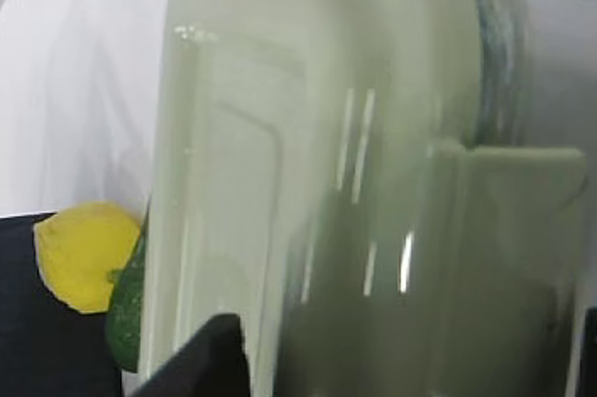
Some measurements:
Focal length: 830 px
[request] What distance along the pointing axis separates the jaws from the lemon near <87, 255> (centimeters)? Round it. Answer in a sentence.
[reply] For the fingertips to be even with the lemon near <87, 255>, the arm must advance 23 centimetres.
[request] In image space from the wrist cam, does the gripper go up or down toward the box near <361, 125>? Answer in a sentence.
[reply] The gripper, to aim squarely at the box near <361, 125>, must move in the image up.
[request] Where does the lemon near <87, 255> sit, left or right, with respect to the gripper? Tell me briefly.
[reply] The lemon near <87, 255> lies to the gripper's left.
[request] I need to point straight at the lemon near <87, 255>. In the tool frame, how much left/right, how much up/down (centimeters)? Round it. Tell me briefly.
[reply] You'd move 14 centimetres to the left and 11 centimetres down.
